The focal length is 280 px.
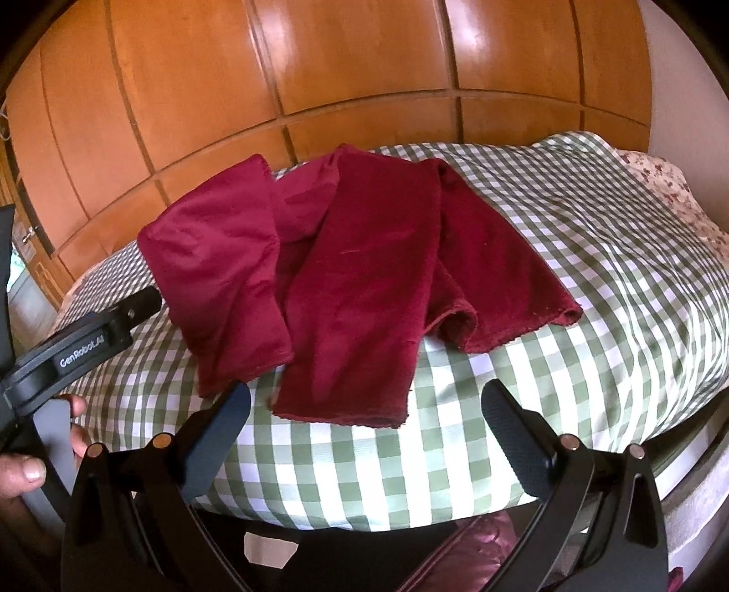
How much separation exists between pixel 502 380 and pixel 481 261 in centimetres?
11.5

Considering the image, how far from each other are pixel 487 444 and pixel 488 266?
6.03 inches

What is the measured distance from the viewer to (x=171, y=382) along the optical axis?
0.749ft

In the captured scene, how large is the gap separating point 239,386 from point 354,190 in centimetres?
33.8

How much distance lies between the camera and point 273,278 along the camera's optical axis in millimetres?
245

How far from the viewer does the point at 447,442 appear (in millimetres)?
168

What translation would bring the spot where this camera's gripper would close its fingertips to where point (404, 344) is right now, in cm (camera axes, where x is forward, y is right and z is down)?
(4.0, 2.3, -1.5)

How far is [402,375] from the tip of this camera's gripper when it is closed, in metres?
0.034

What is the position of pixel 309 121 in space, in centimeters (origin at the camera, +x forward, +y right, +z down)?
(54.2, -12.7, -43.0)

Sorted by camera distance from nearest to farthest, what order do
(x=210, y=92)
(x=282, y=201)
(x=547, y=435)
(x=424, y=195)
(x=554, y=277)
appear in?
(x=547, y=435) < (x=554, y=277) < (x=282, y=201) < (x=424, y=195) < (x=210, y=92)

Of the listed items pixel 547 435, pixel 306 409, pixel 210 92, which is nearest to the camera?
pixel 547 435

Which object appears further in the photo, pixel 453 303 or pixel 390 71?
pixel 390 71

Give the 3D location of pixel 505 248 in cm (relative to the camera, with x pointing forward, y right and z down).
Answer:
(24.8, 13.7, -5.8)

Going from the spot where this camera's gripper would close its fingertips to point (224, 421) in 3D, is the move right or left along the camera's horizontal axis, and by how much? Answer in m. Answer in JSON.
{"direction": "left", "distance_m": 0.049}

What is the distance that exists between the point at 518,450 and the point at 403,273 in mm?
168

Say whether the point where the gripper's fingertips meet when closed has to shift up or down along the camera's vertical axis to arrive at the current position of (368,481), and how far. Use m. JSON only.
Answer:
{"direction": "down", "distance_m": 0.078}

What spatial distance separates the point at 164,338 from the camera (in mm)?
282

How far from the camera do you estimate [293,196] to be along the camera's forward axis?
1.267ft

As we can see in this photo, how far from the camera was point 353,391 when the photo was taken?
0.161 metres

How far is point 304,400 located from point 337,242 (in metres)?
0.165

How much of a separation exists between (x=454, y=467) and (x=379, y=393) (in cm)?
7.8

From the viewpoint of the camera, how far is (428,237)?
25.6 cm

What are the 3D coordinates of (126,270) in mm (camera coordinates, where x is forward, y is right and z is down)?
(530, -606, -96)

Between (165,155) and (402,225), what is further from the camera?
(165,155)

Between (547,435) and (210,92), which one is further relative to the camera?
(210,92)

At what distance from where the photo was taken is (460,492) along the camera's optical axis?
154 mm

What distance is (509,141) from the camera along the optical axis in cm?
58.1
